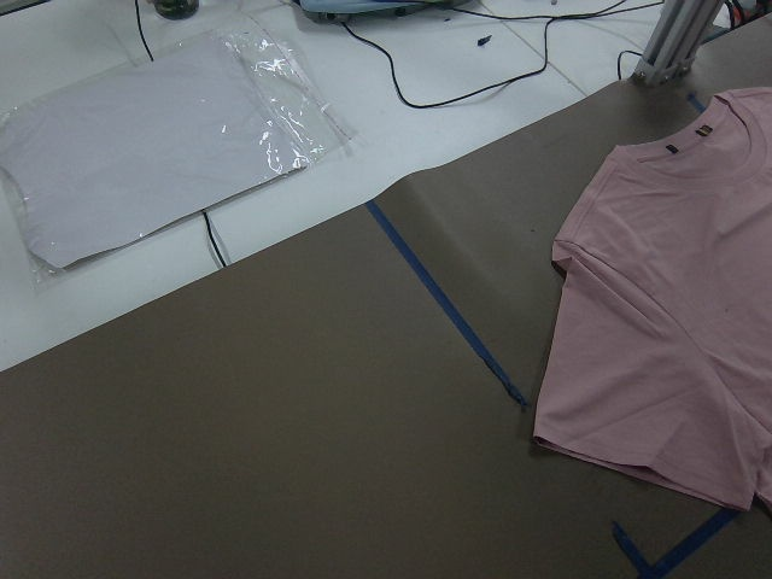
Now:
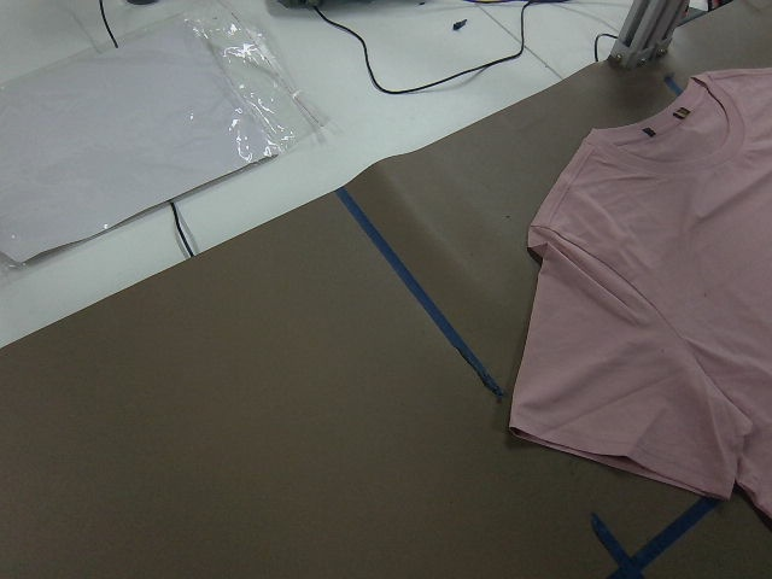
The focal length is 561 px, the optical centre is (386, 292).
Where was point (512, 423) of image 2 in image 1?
[536, 433]
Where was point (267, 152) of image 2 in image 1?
[296, 164]
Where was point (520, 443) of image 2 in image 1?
[544, 452]
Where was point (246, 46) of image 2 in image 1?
[277, 61]
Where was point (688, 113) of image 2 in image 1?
[710, 131]
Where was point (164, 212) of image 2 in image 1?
[197, 222]
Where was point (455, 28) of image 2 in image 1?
[479, 44]
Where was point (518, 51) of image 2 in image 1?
[541, 66]
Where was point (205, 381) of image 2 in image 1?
[240, 386]
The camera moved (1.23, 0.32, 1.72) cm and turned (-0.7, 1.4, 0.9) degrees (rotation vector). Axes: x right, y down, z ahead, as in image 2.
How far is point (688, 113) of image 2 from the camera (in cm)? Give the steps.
Match in image 1: (710, 131)
Lens distortion: small
Corrected for the turn = (710, 131) rotated by (0.7, -1.4, -0.9) degrees = (691, 121)
Disparity in y = 121 - 113 = 8 px, too small to triangulate
Depth ≈ 61.2 cm
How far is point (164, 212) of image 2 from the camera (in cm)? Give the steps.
Match in image 1: (197, 222)
Lens distortion: small
Corrected for the turn = (197, 222) rotated by (0.7, -1.4, -0.9) degrees = (180, 218)
Disparity in x = 180 - 164 = 16 px
Pixels from centre = 180 - 386 = -206 px
Depth = (focal length * move right - pixels from centre * move ahead) / disparity = (561 * 1.23 - (-206) * 1.72) / 16 = (690.03 - (-354.32)) / 16 = 1044.35 / 16 = 65.3 cm
